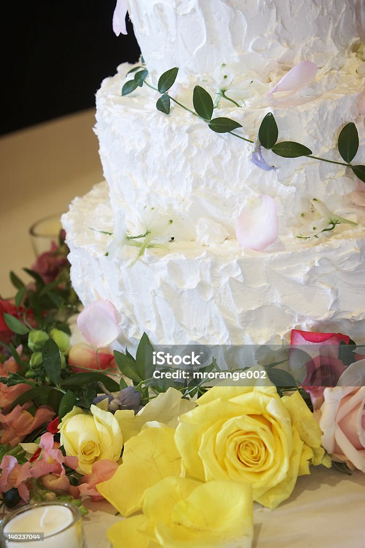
[request] When you look at this picture and think about how far things are from the camera, which would you say is nearer, the glass votive holder seen at (45, 233) or the green leaf seen at (88, 379)?
[A] the green leaf
[B] the glass votive holder
[reply] A
[request] camera to the white flower on cake seen at (143, 231) distance pls
[A] 0.70 m
[B] 1.46 m
[reply] A
[request] How far from the camera would you say the yellow rose seen at (246, 440) is?
[A] 0.14 m
[B] 0.29 m
[C] 0.62 m
[reply] C
[request] Find the distance between the yellow rose petal seen at (142, 469) and the camera.
[A] 0.30 m
[B] 0.64 m
[reply] B
[request] From this vantage point, how far off is point (335, 266)?
[A] 2.80 m
[B] 1.35 m
[C] 0.65 m
[reply] C
[request] distance from camera to point (167, 132)?
[A] 0.46 m
[B] 0.67 m
[reply] B
[request] Depth estimate for point (344, 464), please.
[A] 0.26 m
[B] 0.65 m
[C] 0.41 m
[reply] B
[request] Quick one: depth of point (246, 231)?
[A] 2.18 m
[B] 1.20 m
[C] 0.66 m
[reply] C
